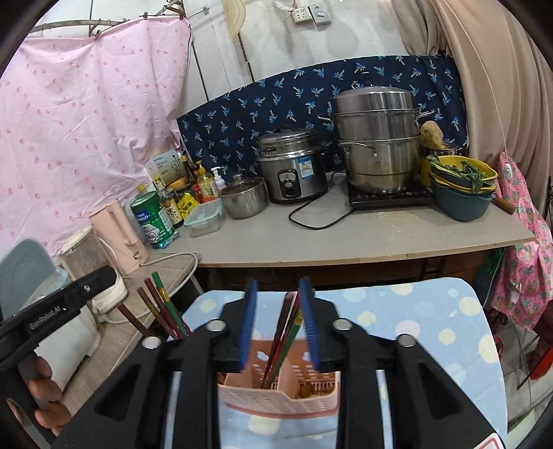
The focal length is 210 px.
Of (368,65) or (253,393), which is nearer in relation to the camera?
(253,393)

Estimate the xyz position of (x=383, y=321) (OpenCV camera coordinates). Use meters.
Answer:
(0.195, 0.164, 0.336)

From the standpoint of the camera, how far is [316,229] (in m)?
0.609

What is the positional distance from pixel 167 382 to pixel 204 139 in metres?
1.179

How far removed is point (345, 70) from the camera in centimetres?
68.0

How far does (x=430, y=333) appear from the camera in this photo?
27.2cm

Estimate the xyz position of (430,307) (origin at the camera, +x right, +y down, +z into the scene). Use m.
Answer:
(0.293, 0.146, 0.315)

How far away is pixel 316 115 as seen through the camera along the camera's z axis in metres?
0.828

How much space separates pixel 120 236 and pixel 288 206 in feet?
2.003

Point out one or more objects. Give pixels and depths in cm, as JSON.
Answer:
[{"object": "dotted cloth", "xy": [432, 318], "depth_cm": 29.6}]

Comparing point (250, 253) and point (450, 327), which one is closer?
point (450, 327)

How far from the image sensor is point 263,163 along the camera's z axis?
752 mm

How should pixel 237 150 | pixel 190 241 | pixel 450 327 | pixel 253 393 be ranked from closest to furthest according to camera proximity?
pixel 253 393, pixel 450 327, pixel 190 241, pixel 237 150

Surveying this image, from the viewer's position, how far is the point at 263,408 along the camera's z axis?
0.215 m

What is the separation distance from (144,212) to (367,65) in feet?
3.509

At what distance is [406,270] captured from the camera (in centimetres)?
55.1

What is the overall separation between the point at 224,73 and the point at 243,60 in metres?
0.128

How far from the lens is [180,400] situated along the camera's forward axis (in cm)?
4.1
